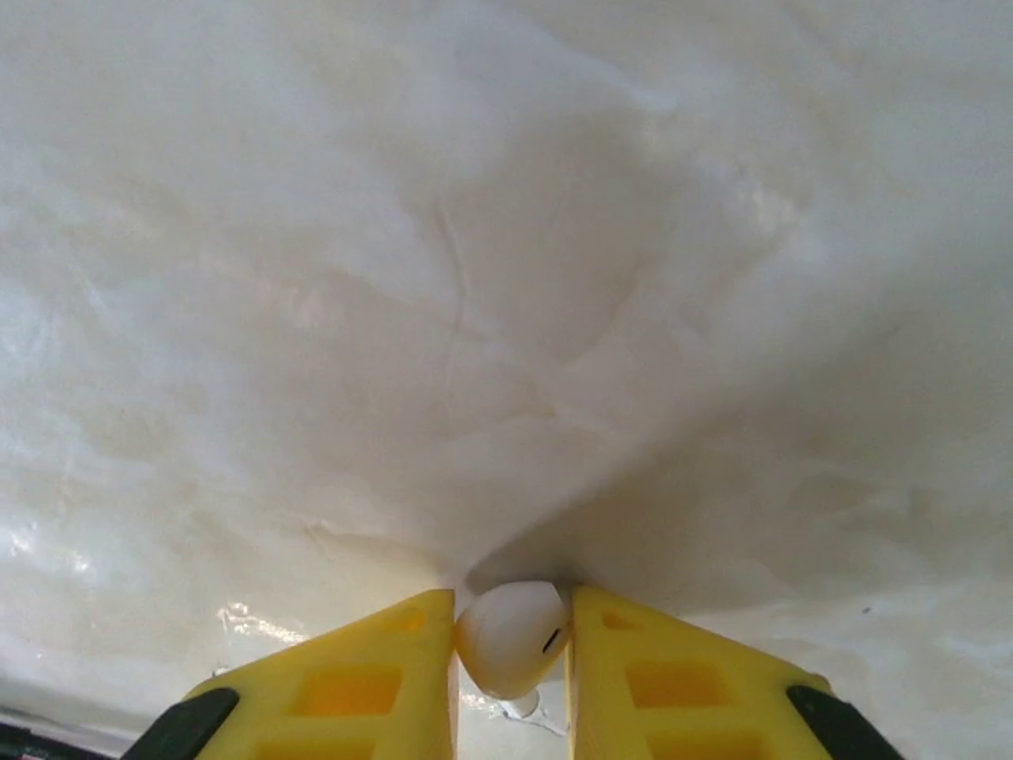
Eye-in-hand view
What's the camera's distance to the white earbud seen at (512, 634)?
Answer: 8.0 cm
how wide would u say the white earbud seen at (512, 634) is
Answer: 1.3 cm
